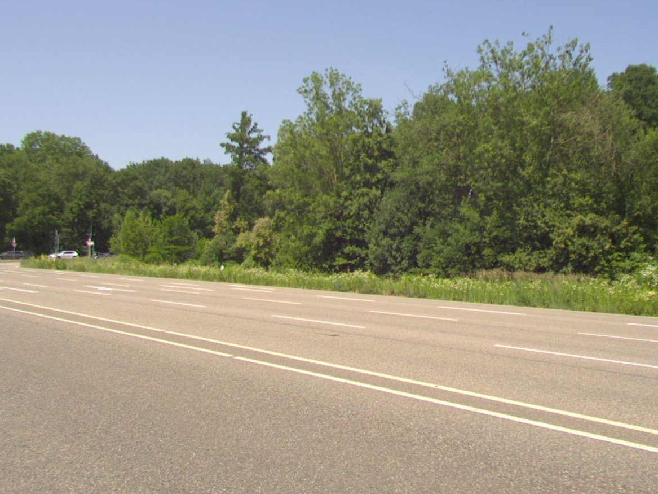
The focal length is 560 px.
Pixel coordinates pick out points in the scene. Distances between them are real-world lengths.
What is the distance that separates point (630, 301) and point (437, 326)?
9.11 m

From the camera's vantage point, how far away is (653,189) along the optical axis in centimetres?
3210

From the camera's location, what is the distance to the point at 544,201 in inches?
1248

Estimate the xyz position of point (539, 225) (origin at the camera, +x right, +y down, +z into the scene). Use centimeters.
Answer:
(1174, -116, 3058)

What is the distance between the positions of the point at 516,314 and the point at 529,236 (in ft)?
50.6

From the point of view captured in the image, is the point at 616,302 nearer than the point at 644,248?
Yes

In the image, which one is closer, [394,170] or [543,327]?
[543,327]

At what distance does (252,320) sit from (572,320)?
29.5 ft

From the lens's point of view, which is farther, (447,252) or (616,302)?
(447,252)

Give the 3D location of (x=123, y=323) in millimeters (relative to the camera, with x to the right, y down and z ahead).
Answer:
(-4084, 1486, 11561)

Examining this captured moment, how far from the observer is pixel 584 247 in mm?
28647

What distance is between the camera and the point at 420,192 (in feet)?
131

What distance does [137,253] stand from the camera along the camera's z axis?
81.7 m

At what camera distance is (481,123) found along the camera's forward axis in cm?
3272

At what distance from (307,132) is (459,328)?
33.7 meters

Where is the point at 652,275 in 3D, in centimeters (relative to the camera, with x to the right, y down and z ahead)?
(1485, 127, 2504)

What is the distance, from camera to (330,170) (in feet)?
141

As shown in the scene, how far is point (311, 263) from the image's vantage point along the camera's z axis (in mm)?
43969

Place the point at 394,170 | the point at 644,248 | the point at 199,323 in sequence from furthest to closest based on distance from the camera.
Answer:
the point at 394,170
the point at 644,248
the point at 199,323

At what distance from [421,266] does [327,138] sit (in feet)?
45.3

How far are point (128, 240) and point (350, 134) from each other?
152 ft

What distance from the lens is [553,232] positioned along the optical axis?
32106 mm

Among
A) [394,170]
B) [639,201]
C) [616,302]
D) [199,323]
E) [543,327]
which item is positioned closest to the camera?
[199,323]
